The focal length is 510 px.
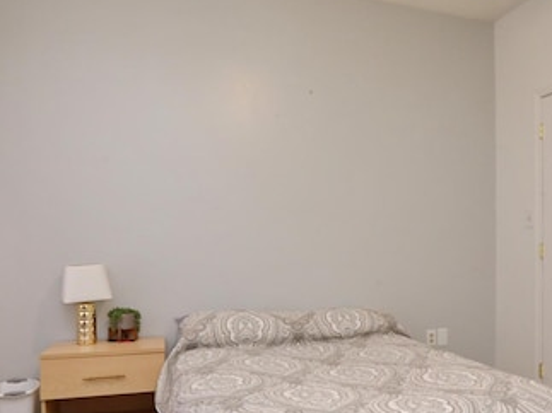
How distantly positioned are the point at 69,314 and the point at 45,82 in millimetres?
1307

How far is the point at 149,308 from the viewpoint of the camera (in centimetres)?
313

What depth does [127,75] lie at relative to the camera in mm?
3254

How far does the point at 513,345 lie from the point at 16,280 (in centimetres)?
318

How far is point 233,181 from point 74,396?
1.49 metres

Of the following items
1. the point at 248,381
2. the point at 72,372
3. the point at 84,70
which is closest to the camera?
the point at 248,381

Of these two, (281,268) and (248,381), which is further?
(281,268)

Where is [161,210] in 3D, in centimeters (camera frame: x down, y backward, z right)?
(4, -321, -66)

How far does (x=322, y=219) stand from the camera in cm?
340

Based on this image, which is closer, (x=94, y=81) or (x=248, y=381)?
(x=248, y=381)

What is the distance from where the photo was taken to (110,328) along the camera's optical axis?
2.97m

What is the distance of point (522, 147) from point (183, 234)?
2.37 meters

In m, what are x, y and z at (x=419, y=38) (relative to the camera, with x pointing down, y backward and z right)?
(-1.20, -3.67, 1.05)

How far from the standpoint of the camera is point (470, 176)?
11.9 ft

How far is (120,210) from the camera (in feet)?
10.4

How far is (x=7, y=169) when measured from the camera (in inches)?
121

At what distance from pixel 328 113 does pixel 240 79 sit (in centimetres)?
61

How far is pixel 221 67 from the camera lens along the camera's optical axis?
11.0 feet

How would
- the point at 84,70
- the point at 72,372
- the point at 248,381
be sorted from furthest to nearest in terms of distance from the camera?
the point at 84,70
the point at 72,372
the point at 248,381

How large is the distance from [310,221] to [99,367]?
151 cm

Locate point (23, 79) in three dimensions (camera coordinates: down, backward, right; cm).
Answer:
(-68, -315, -135)

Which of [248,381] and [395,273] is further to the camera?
[395,273]

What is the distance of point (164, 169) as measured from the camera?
127 inches
